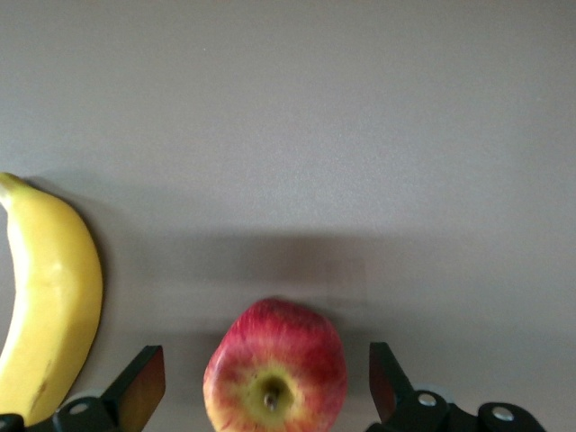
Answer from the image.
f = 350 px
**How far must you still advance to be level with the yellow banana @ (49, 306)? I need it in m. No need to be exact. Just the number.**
0.02

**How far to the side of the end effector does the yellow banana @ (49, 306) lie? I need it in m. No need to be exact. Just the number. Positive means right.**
-0.12

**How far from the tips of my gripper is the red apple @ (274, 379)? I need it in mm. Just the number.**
12

